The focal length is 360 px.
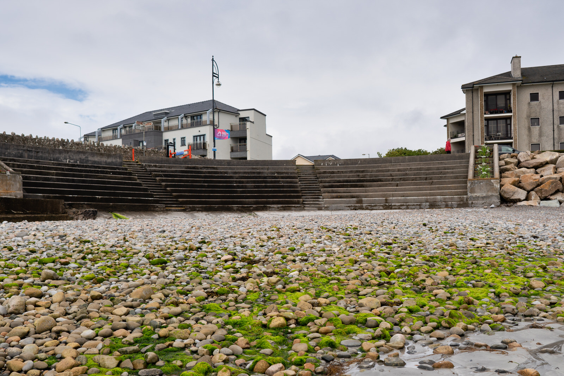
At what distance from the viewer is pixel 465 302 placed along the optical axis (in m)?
3.48

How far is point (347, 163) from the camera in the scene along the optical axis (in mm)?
21359

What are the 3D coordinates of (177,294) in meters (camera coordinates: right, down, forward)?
(-1.12, 1.15, 3.86)

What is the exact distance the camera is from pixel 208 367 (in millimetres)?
2330

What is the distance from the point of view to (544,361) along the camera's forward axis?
226 cm

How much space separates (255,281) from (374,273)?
1.52m

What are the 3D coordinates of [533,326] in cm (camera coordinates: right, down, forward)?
(204, 112, 289)

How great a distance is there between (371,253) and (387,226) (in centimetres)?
351

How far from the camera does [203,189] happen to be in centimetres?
1678

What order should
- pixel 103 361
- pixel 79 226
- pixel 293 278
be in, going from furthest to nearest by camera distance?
pixel 79 226 → pixel 293 278 → pixel 103 361

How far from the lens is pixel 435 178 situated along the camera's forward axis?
18125 mm

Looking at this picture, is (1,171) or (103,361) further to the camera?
(1,171)

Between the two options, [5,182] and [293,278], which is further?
[5,182]

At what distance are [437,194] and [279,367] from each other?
16.0 m

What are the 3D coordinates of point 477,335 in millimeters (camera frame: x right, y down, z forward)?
(1530, 1151, 2791)

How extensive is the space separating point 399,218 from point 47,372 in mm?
10325

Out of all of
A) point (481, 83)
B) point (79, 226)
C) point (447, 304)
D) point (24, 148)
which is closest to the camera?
point (447, 304)

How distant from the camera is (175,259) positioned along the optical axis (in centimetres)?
536

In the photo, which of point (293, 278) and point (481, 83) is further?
point (481, 83)

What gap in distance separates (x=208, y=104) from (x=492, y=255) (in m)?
45.7

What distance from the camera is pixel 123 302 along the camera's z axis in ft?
11.6

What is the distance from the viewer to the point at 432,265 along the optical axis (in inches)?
201

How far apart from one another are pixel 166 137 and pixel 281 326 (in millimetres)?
48492
